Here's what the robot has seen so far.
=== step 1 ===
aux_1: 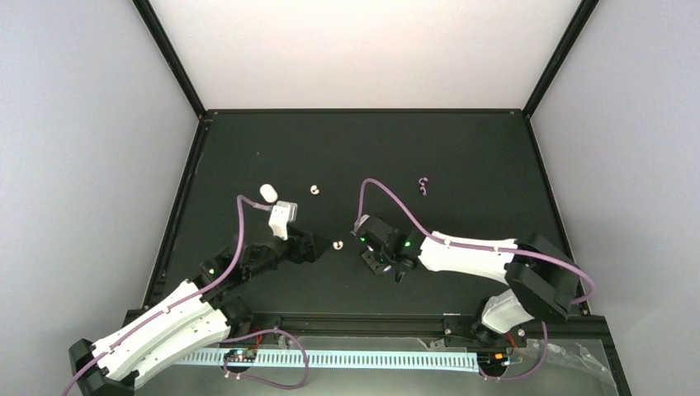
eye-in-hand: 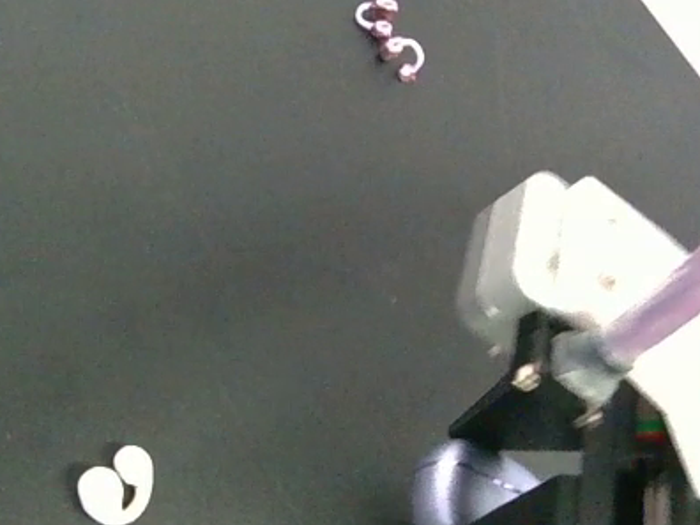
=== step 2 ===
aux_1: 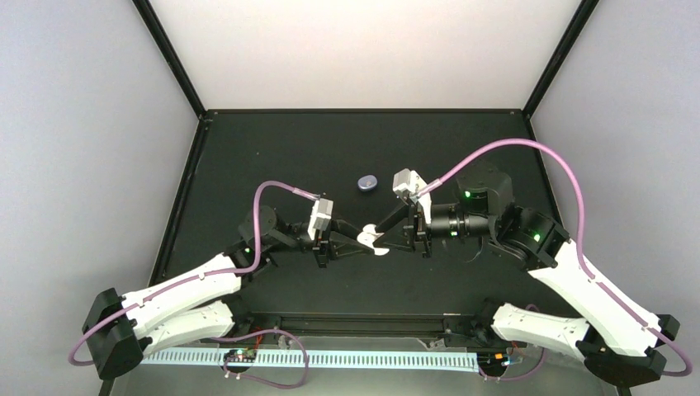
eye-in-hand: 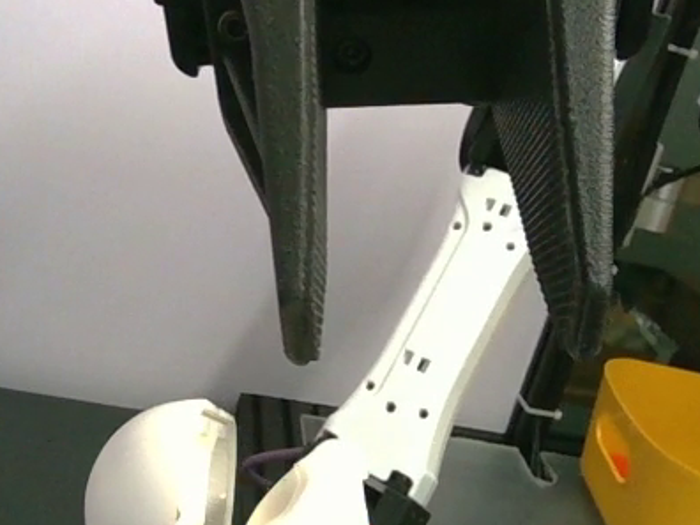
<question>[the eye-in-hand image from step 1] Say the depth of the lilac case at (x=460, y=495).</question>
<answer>27.7 cm</answer>
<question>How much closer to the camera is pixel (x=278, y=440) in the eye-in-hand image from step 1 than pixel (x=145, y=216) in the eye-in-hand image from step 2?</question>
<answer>38.7 cm</answer>
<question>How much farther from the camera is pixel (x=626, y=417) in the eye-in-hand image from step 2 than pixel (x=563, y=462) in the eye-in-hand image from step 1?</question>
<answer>29.9 cm</answer>
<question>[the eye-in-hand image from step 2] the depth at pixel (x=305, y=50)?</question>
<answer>10.0 cm</answer>
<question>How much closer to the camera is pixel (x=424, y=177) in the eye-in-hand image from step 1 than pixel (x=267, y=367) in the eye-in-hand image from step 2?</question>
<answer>33.1 cm</answer>
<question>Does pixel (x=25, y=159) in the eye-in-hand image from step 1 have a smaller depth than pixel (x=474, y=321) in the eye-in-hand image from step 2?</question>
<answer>Yep</answer>
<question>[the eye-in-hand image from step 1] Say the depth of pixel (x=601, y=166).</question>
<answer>54.6 cm</answer>
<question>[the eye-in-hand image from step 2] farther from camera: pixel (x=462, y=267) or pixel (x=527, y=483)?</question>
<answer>Pixel (x=527, y=483)</answer>
